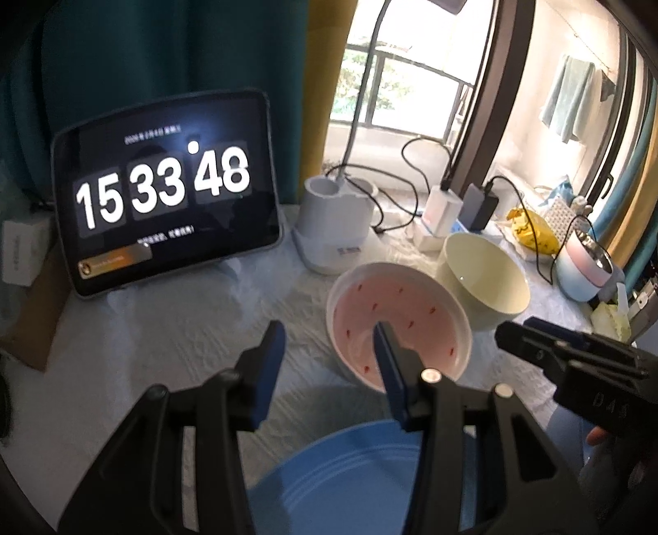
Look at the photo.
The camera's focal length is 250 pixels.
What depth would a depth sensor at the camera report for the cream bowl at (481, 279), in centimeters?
27.4 cm
